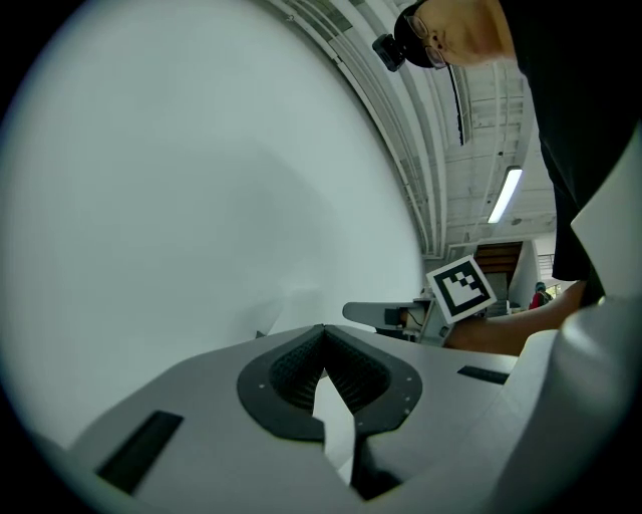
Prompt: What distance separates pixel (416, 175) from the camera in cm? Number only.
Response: 152

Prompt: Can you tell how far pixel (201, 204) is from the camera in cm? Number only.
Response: 20

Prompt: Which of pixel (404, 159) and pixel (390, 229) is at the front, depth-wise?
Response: pixel (390, 229)

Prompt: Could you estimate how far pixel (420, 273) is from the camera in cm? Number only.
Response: 299

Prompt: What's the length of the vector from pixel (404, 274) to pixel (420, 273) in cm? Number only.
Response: 207

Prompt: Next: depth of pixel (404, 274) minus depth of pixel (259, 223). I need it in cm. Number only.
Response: 114

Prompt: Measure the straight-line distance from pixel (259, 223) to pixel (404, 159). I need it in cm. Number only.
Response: 178

